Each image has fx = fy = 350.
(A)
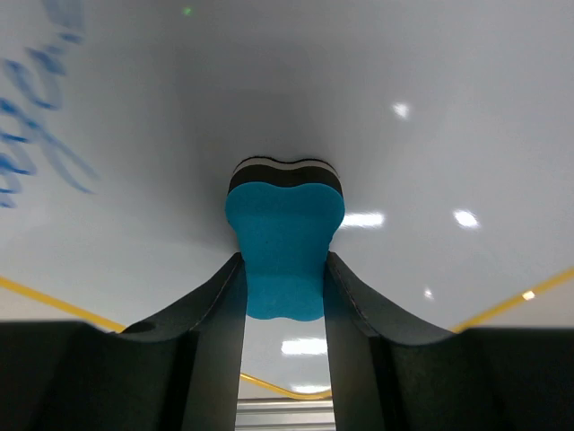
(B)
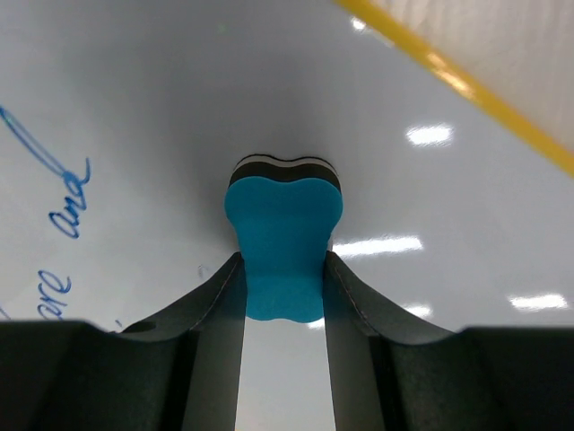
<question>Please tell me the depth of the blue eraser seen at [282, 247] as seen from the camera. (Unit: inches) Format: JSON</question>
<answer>{"value_in": 5.3}</answer>
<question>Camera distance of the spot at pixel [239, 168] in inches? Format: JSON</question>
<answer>{"value_in": 5.2}</answer>
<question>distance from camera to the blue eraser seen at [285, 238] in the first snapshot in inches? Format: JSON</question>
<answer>{"value_in": 5.1}</answer>
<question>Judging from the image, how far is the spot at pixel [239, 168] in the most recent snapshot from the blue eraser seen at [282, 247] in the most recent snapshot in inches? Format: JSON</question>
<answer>{"value_in": 1.3}</answer>
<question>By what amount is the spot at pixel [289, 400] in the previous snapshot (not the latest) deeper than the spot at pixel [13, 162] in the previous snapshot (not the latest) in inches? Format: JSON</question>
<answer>{"value_in": 4.9}</answer>
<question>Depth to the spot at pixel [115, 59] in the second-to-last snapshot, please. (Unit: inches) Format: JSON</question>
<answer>{"value_in": 4.1}</answer>
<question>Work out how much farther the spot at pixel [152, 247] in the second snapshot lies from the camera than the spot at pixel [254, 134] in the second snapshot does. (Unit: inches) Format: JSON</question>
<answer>{"value_in": 1.2}</answer>
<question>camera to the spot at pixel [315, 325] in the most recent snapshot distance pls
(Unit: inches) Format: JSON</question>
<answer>{"value_in": 7.4}</answer>
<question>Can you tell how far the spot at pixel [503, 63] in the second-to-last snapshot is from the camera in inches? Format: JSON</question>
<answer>{"value_in": 4.3}</answer>
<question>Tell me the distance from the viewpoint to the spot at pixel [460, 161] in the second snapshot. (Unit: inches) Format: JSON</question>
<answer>{"value_in": 5.2}</answer>
